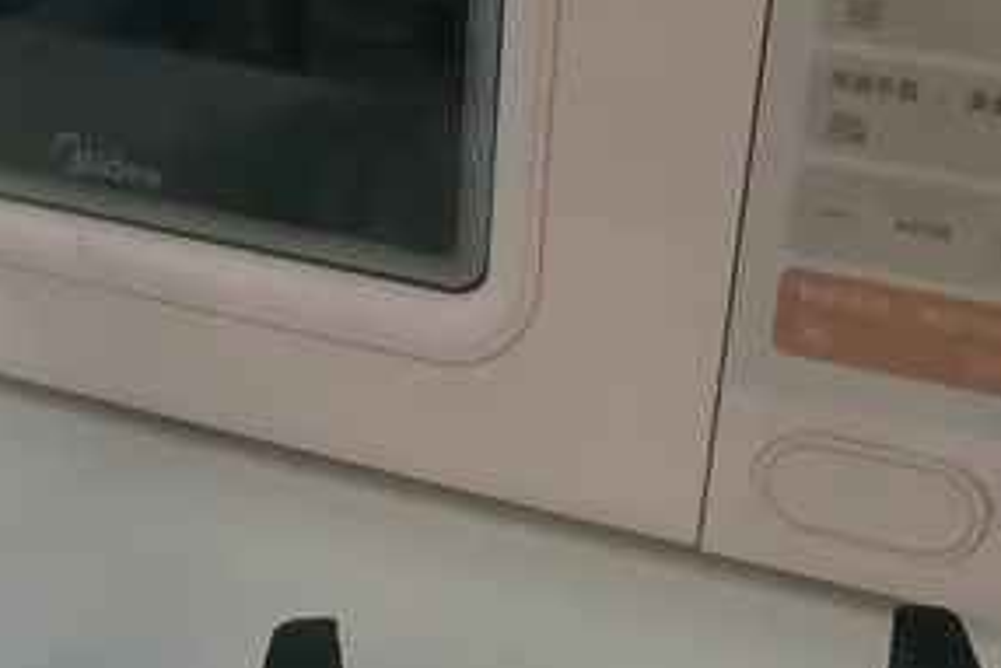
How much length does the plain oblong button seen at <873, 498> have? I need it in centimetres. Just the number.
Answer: 5.6
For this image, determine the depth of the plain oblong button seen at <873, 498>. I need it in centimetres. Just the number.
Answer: 34.1
